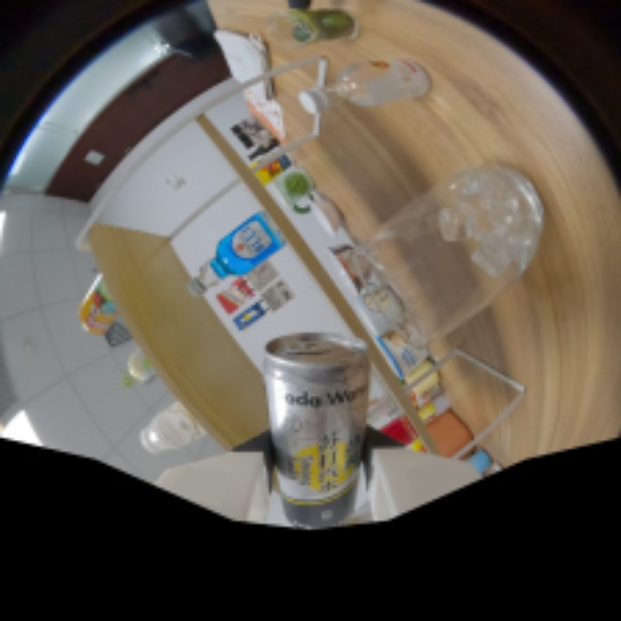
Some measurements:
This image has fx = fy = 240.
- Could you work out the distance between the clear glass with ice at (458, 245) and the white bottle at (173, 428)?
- Measured in 3D, the distance from the clear glass with ice at (458, 245) to the white bottle at (173, 428) is 298 millimetres.
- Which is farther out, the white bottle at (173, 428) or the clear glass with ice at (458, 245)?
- Of the white bottle at (173, 428) and the clear glass with ice at (458, 245), the more remote from the camera is the white bottle.
